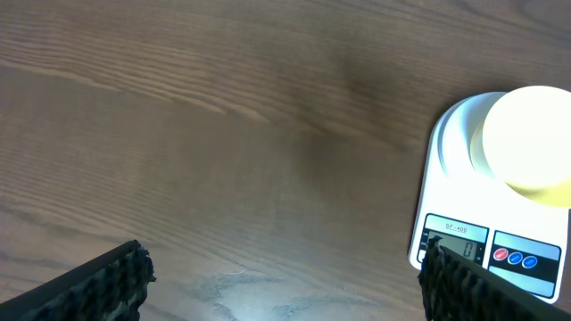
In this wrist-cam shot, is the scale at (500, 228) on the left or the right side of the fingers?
right
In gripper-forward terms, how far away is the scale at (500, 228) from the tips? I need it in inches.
7 inches
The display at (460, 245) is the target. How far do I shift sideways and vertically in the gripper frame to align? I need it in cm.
right: 19 centimetres; down: 15 centimetres
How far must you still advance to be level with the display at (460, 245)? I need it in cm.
17 centimetres
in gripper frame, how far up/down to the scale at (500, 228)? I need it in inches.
down: 5 inches
